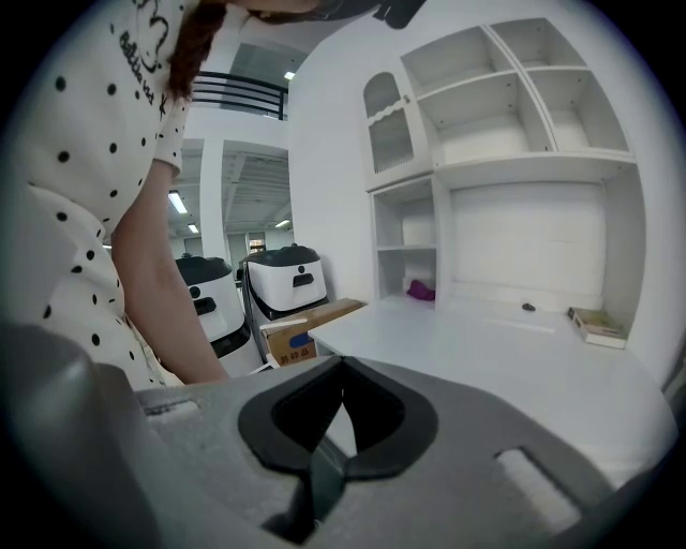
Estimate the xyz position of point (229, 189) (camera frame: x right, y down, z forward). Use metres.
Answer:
(-2.189, -1.641, 2.483)

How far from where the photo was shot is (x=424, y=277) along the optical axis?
77.1 centimetres

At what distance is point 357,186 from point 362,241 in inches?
14.67

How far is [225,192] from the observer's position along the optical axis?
2563 mm

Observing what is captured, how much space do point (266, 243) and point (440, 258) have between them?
5.80 metres

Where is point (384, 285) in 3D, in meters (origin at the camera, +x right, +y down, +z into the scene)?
(0.180, 0.047, 0.737)

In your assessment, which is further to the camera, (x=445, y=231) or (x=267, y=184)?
(x=267, y=184)

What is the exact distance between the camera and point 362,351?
0.40 m

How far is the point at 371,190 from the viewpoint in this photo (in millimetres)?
632

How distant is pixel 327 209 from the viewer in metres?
1.26

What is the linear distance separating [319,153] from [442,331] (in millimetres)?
1546

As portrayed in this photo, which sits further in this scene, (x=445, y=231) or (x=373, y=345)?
(x=445, y=231)

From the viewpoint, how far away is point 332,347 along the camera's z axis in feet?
1.38

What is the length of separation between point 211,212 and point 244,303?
96.6cm

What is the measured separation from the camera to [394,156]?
516 mm

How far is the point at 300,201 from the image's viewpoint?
1.58 metres

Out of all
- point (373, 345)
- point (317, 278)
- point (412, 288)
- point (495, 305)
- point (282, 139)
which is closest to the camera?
point (373, 345)

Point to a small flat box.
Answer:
(598,324)
